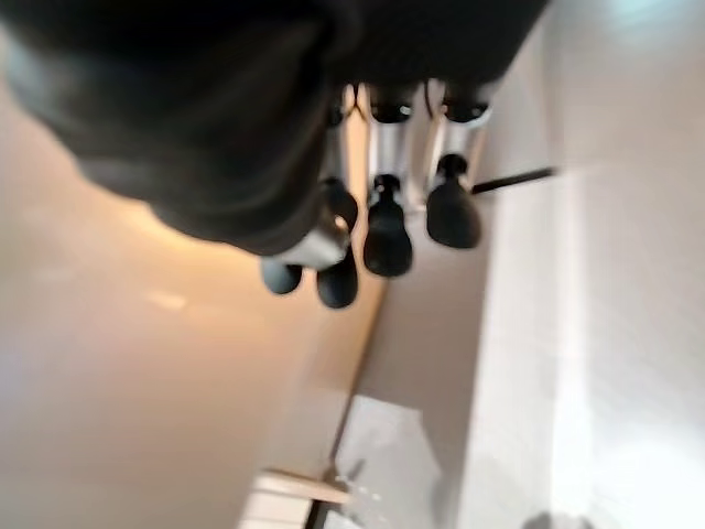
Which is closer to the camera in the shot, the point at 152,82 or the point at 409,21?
the point at 152,82

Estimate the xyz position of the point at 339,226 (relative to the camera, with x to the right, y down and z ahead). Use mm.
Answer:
(1, -16, 102)

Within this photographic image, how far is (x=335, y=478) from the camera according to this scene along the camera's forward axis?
88.5cm

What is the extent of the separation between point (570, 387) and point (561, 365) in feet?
0.12

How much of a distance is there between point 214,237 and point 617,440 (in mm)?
655

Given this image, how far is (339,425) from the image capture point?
2.819 feet

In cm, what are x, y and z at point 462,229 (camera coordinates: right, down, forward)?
(3.9, -1.6, 10.7)

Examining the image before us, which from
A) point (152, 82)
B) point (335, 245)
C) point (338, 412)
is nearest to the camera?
point (152, 82)

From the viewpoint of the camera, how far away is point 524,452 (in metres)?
0.59

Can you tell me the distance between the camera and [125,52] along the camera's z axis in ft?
0.14

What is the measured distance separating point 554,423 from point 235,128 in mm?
691

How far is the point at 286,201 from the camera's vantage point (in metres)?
0.07

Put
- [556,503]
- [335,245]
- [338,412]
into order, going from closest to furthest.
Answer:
[335,245] < [556,503] < [338,412]

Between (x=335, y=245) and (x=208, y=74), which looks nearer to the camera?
(x=208, y=74)

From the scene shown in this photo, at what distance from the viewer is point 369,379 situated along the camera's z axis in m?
0.92

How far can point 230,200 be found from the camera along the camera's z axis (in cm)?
6.3

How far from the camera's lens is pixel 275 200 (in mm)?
68

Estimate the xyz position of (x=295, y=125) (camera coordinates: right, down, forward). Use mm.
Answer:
(-7, -28, 61)

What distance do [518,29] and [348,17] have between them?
4.5cm

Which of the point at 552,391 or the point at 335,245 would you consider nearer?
the point at 335,245

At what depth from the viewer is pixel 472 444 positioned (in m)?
0.66

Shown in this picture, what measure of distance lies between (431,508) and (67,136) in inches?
31.90
